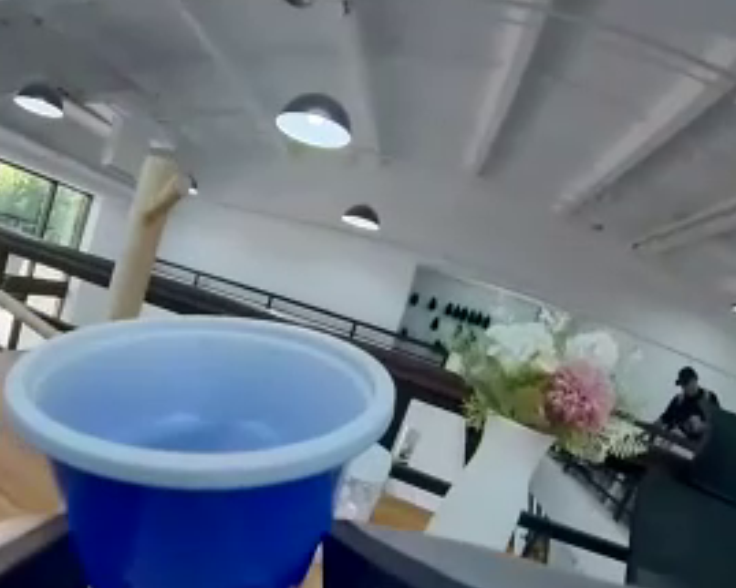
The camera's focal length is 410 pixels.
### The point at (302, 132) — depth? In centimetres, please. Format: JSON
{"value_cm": 271.6}

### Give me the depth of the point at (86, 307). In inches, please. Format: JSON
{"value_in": 237.5}

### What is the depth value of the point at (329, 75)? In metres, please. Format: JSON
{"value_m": 4.374}

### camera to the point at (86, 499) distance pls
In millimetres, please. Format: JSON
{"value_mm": 52}

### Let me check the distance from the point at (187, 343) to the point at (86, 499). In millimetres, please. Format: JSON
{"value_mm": 46}

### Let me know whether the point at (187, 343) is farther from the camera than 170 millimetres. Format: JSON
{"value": false}

